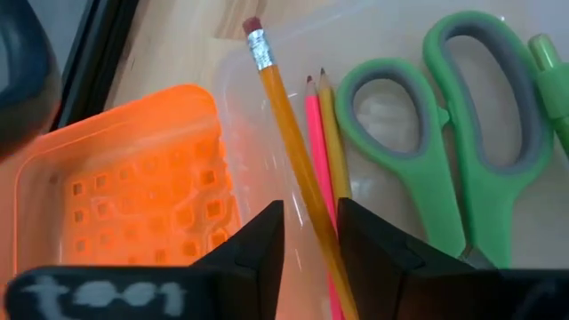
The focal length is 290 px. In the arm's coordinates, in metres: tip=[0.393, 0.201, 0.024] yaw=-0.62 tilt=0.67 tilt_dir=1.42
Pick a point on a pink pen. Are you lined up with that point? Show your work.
Pink pen: pixel (311, 101)
Spot straight below the gripper: (313, 213)
Error right in the picture ≈ -0.003 m
Error up in the picture ≈ 0.052 m
Picture right, in the arm's axes = (cos(yaw), sin(yaw)) = (cos(-0.62), sin(-0.62)) = (0.814, -0.581)
Picture up, in the arm's axes = (-sin(yaw), cos(yaw)) = (0.581, 0.814)
Move = error right × picture right + error up × picture up = -0.003 × (0.814, -0.581) + 0.052 × (0.581, 0.814) = (0.028, 0.044) m
Target = tip + move = (0.393, 0.201) + (0.028, 0.044) = (0.421, 0.245) m
Length of the move = √(0.028² + 0.044²) = 0.052 m
Lined up (within 0.02 m)? 0.052 ≥ 0.02, so no
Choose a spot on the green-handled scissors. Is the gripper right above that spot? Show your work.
Green-handled scissors: pixel (494, 183)
Spot straight below the gripper: (313, 213)
Error right in the picture ≈ 0.064 m
Error up in the picture ≈ 0.010 m
Picture right, in the arm's axes = (cos(yaw), sin(yaw)) = (cos(-0.62), sin(-0.62)) = (0.814, -0.581)
Picture up, in the arm's axes = (-sin(yaw), cos(yaw)) = (0.581, 0.814)
Move = error right × picture right + error up × picture up = 0.064 × (0.814, -0.581) + 0.010 × (0.581, 0.814) = (0.058, -0.029) m
Target = tip + move = (0.393, 0.201) + (0.058, -0.029) = (0.451, 0.172) m
Length of the move = √(0.058² + (-0.029)²) = 0.065 m
Lined up (within 0.02 m)? 0.065 ≥ 0.02, so no
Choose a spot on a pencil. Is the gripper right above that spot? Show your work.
Pencil: pixel (260, 48)
Spot straight below the gripper: (313, 213)
Error right in the picture ≈ -0.011 m
Error up in the picture ≈ 0.057 m
Picture right, in the arm's axes = (cos(yaw), sin(yaw)) = (cos(-0.62), sin(-0.62)) = (0.814, -0.581)
Picture up, in the arm's axes = (-sin(yaw), cos(yaw)) = (0.581, 0.814)
Move = error right × picture right + error up × picture up = -0.011 × (0.814, -0.581) + 0.057 × (0.581, 0.814) = (0.024, 0.053) m
Target = tip + move = (0.393, 0.201) + (0.024, 0.053) = (0.417, 0.254) m
Length of the move = √(0.024² + 0.053²) = 0.058 m
Lined up (within 0.02 m)? 0.058 ≥ 0.02, so no
